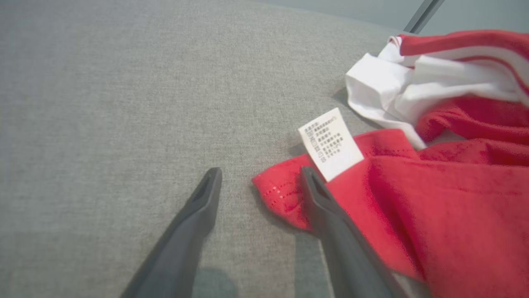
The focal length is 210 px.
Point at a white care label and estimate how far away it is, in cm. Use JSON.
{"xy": [330, 143], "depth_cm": 10.8}
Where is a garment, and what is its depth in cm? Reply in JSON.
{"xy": [433, 199], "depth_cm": 8.8}
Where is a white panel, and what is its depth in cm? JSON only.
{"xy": [380, 90], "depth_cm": 13.0}
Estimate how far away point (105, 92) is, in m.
0.124
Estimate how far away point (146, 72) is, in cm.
14.1
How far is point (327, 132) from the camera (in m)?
0.108
